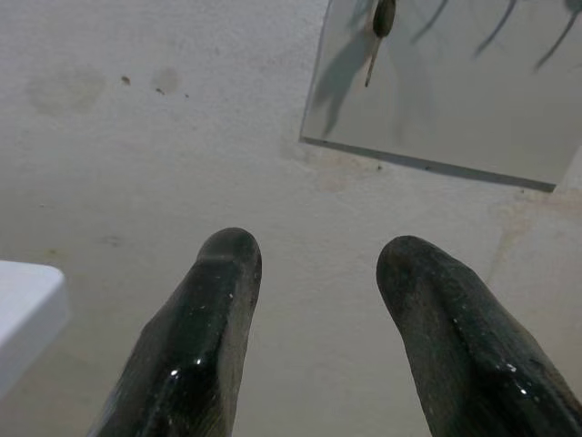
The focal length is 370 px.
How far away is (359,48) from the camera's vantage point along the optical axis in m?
0.348

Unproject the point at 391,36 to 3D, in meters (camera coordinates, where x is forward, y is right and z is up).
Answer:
(0.343, 0.088, 0.167)

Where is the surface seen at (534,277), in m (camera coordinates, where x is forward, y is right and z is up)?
(0.453, 0.293, -0.077)

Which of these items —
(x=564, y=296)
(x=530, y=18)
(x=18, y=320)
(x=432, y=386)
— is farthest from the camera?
(x=564, y=296)

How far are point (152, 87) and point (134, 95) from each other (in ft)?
0.068

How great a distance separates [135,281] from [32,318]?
0.657ft

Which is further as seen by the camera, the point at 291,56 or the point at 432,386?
the point at 291,56

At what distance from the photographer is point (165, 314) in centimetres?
6.5

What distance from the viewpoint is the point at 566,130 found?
0.381 meters

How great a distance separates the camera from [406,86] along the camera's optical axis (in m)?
0.361

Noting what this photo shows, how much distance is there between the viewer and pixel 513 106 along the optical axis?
1.211 ft

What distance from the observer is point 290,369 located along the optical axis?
50.4cm

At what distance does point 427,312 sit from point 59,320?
1.007 ft

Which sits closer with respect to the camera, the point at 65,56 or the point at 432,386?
the point at 432,386

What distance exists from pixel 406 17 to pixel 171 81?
0.231 m

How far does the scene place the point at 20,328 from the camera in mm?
242

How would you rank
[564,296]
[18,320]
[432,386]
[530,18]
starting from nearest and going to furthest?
[432,386]
[18,320]
[530,18]
[564,296]

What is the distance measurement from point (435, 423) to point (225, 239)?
0.201 ft

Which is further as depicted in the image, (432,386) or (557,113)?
(557,113)

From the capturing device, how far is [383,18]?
322 mm

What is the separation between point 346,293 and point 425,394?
385 millimetres

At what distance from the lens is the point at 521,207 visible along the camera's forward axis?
0.416 m

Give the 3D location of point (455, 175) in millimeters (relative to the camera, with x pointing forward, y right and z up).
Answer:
(400, 172, 43)
